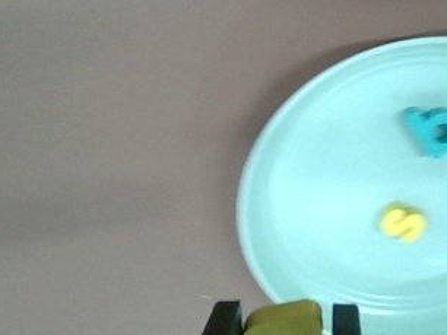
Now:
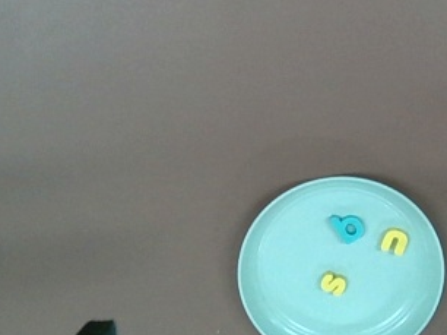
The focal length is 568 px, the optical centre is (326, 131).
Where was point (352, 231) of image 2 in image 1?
[443, 137]
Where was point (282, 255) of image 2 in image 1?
[317, 179]
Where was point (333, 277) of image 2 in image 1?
[405, 213]
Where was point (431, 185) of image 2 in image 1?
out of view
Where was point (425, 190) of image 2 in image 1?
out of view
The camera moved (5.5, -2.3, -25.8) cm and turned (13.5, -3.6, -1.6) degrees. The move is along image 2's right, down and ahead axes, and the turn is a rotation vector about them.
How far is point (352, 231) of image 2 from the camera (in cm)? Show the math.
Same point in image 1: (443, 137)
Lens distortion: small
Corrected for the turn = (443, 137) rotated by (-13.5, 3.6, 1.6) degrees = (483, 279)
Disparity in x = 483 - 352 = 131 px
Pixels from centre = 483 - 326 = 157 px
Depth = (focal length * move right - pixels from centre * move ahead) / disparity = (568 * 5.5 - 157 * (-25.8)) / 131 = (3124 - (-4050.6)) / 131 = 7174.6 / 131 = 54.8 cm
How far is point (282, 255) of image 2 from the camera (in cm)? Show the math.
Same point in image 1: (317, 179)
Lens distortion: small
Corrected for the turn = (317, 179) rotated by (-13.5, 3.6, 1.6) degrees = (350, 320)
Disparity in x = 350 - 282 = 68 px
Pixels from centre = 350 - 326 = 24 px
Depth = (focal length * move right - pixels from centre * move ahead) / disparity = (568 * 5.5 - 24 * (-25.8)) / 68 = (3124 - (-619.2)) / 68 = 3743.2 / 68 = 55.0 cm
